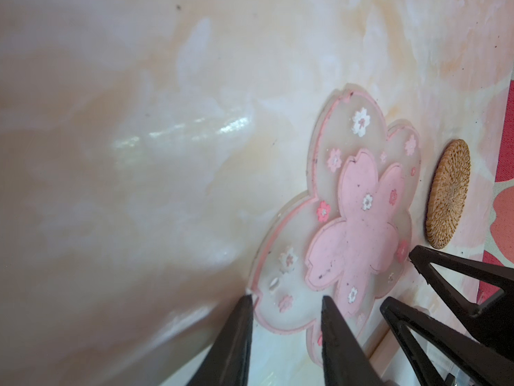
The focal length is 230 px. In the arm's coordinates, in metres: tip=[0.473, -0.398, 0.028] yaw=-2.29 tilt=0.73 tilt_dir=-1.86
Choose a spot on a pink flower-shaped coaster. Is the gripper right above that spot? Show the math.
Pink flower-shaped coaster: pixel (336, 243)
Where the gripper would land: (268, 293)
Error right in the picture ≈ 0.044 m
Error up in the picture ≈ 0.008 m
Picture right, in the arm's axes = (cos(yaw), sin(yaw)) = (cos(-2.29), sin(-2.29)) = (-0.659, -0.752)
Picture up, in the arm's axes = (-sin(yaw), cos(yaw)) = (0.752, -0.659)
Move = error right · picture right + error up · picture up = 0.044 · (-0.659, -0.752) + 0.008 · (0.752, -0.659) = (-0.023, -0.038) m
Target = tip + move = (0.473, -0.398) + (-0.023, -0.038) = (0.450, -0.436) m
Length of the move = √((-0.023)² + (-0.038)²) = 0.044 m
Lined up (within 0.02 m)? 0.044 ≥ 0.02, so no
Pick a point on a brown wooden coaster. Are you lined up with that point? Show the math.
Brown wooden coaster: pixel (451, 176)
Where the gripper would land: (268, 293)
Error right in the picture ≈ 0.212 m
Error up in the picture ≈ 0.024 m
Picture right, in the arm's axes = (cos(yaw), sin(yaw)) = (cos(-2.29), sin(-2.29)) = (-0.659, -0.752)
Picture up, in the arm's axes = (-sin(yaw), cos(yaw)) = (0.752, -0.659)
Move = error right · picture right + error up · picture up = 0.212 · (-0.659, -0.752) + 0.024 · (0.752, -0.659) = (-0.122, -0.175) m
Target = tip + move = (0.473, -0.398) + (-0.122, -0.175) = (0.351, -0.573) m
Length of the move = √((-0.122)² + (-0.175)²) = 0.213 m
Lined up (within 0.02 m)? 0.213 ≥ 0.02, so no
